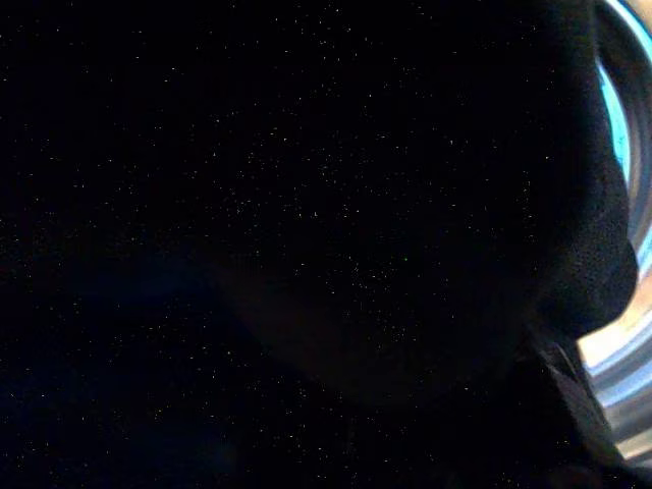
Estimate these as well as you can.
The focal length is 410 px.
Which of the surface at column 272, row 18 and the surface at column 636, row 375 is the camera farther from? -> That would be the surface at column 636, row 375.
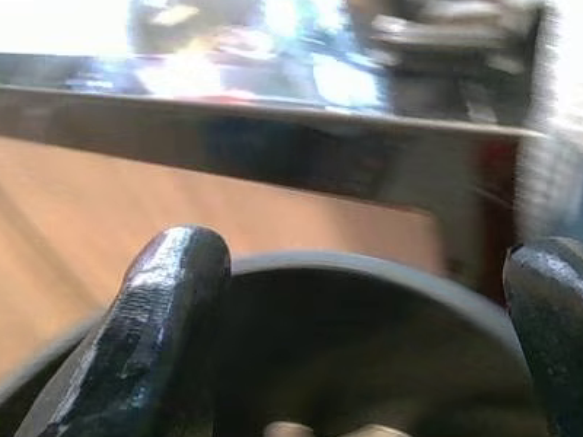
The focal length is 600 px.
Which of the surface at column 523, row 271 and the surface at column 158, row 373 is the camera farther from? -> That would be the surface at column 523, row 271.
